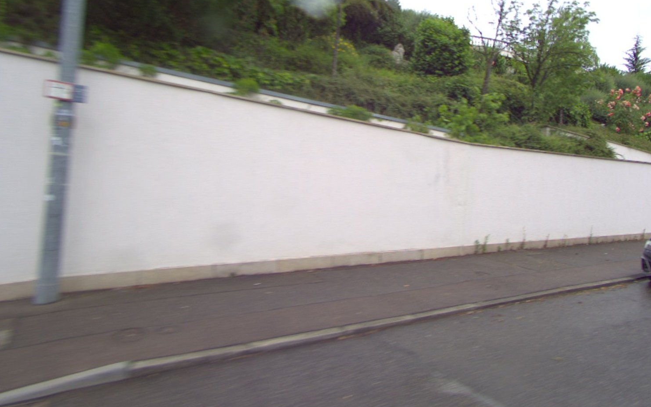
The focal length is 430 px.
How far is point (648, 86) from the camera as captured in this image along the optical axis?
2851 centimetres

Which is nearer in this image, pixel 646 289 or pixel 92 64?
pixel 92 64

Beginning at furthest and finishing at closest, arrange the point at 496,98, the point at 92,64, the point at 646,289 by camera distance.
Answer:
the point at 496,98 > the point at 646,289 > the point at 92,64

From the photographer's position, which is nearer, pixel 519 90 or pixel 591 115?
pixel 519 90

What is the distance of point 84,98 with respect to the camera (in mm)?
5611

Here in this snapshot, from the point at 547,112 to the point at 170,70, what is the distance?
12.5 m

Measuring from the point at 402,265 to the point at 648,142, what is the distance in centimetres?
1521

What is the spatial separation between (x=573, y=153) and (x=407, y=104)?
4616 mm

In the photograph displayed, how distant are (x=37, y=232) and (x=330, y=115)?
484 cm

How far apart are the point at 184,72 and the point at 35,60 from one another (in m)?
2.02

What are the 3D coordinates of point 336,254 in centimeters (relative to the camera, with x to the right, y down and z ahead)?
(20, 84, 751)

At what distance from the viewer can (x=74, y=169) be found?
563 cm

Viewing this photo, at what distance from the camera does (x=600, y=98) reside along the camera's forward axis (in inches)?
677

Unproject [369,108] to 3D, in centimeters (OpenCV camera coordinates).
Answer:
(104, -216, 1009)

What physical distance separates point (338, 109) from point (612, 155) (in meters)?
9.44

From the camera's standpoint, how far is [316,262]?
7.31m

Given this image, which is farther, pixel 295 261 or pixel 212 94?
pixel 295 261

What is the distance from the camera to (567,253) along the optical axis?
951 centimetres

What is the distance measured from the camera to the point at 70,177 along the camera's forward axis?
5.61 m

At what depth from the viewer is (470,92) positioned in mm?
12186

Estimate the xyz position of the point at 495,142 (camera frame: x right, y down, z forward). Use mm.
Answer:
(3913, -1341, 9698)

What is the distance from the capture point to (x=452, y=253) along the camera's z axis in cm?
881

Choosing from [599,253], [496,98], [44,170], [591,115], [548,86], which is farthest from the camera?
[591,115]
